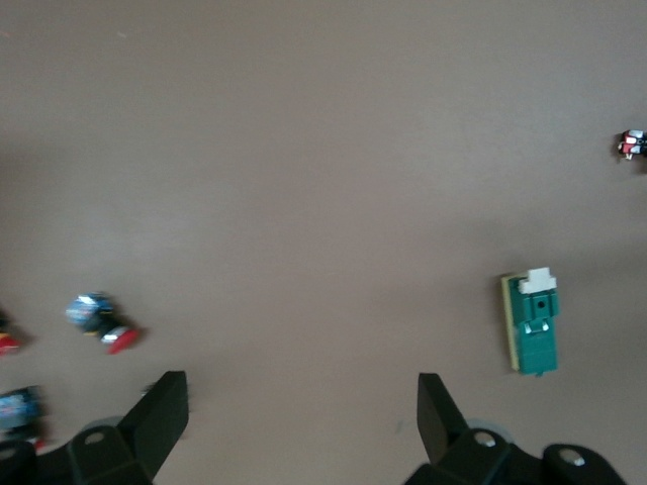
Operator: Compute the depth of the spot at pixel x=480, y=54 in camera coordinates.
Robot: 19.2in
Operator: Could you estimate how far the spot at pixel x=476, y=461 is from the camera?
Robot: 3.8in
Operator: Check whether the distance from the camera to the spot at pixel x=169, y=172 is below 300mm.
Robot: no
